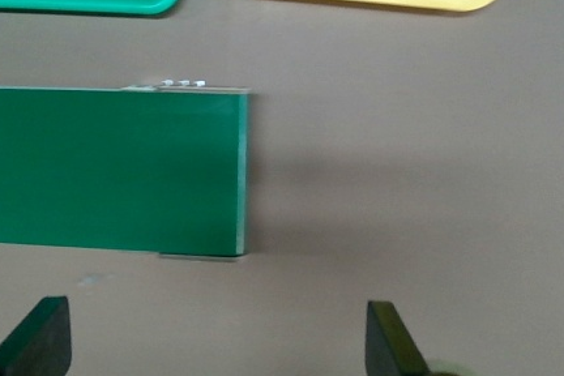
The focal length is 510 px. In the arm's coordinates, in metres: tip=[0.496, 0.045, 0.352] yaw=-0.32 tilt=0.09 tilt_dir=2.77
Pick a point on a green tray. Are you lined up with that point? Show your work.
Green tray: at (103, 169)
Spot straight below the gripper: (273, 147)
Error right in the picture ~ -0.151 m
Error up in the picture ~ -0.008 m
Picture right, in the arm's axes = (cos(yaw), sin(yaw)) = (cos(-0.32), sin(-0.32)) = (0.949, -0.315)
Picture up, in the arm's axes = (-sin(yaw), cos(yaw)) = (0.315, 0.949)
Move = error right * picture right + error up * picture up = -0.151 * (0.949, -0.315) + (-0.008) * (0.315, 0.949) = (-0.146, 0.040) m
Target = tip + move = (0.496, 0.045) + (-0.146, 0.040) = (0.350, 0.085) m
Length of the move = sqrt((-0.146)**2 + 0.040**2) = 0.151 m
Lined up (within 0.02 m)? 0.151 >= 0.02, so no
